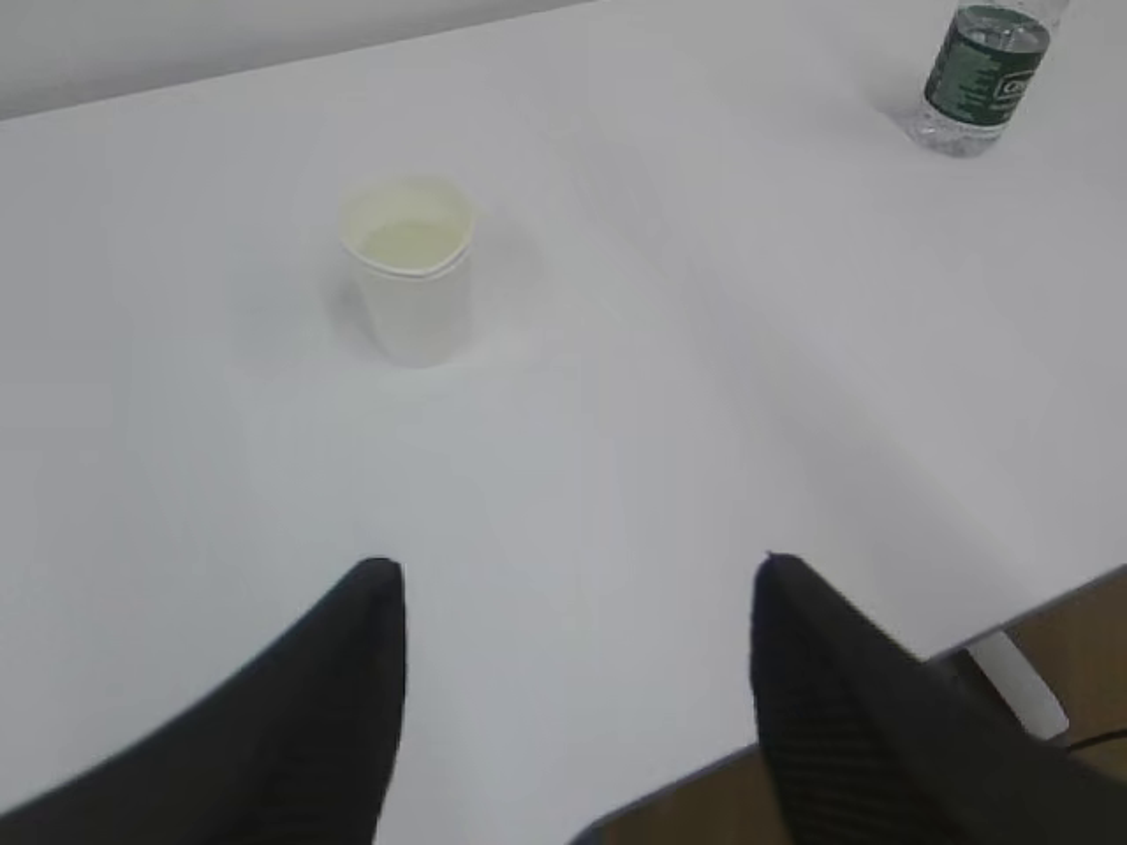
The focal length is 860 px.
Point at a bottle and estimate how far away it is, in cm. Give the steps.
Pixel: (995, 44)
Edges: (943, 48), (1027, 87)
Apparent size = √((1027 - 943)² + (87 - 48)²) = 93 px
Physical size ≈ 5.7 cm
Distance from the camera = focal length × physical size / apparent size = 860 × 5.7 / 93 = 52.7 cm
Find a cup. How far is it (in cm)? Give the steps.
Pixel: (409, 227)
Edges: (392, 181), (450, 355)
Apparent size = √((450 - 392)² + (355 - 181)²) = 183 px
Physical size ≈ 9.5 cm
Distance from the camera = focal length × physical size / apparent size = 860 × 9.5 / 183 = 44.6 cm
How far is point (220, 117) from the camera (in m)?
0.608
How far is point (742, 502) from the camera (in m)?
0.430
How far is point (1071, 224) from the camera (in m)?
0.559
